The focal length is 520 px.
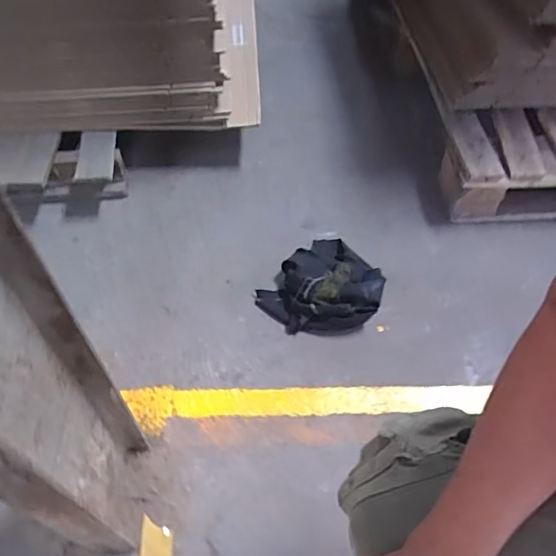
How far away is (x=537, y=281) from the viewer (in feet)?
3.554

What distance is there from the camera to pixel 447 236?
3.902ft

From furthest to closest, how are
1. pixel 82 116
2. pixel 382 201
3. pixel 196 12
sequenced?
1. pixel 382 201
2. pixel 82 116
3. pixel 196 12

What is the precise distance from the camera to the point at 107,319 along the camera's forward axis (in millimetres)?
1018

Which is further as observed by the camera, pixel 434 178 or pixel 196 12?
pixel 434 178

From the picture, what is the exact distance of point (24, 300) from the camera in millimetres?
468

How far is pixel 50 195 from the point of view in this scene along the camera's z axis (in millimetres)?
1169

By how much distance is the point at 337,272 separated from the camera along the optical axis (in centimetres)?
100.3

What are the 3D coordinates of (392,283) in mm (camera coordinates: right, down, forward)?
(241, 11, 1087)

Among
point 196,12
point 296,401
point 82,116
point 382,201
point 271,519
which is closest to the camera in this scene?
point 271,519

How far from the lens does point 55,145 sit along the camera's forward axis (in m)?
1.187

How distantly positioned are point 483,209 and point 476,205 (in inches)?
1.20

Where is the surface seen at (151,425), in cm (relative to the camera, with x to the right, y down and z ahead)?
(-21.9, 25.7, 90.1)

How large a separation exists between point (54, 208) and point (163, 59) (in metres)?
0.405

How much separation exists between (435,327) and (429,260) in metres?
0.174

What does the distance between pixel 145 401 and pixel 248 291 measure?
0.298 m

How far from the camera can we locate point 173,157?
4.065 feet

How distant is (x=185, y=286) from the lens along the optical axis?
107.9 cm

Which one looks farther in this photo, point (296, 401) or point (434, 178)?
point (434, 178)

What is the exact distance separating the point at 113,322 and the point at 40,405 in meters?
0.503

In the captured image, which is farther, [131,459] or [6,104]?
[6,104]

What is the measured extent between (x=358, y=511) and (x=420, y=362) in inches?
22.68

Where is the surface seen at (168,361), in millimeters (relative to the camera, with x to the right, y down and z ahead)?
(-205, 156, 970)
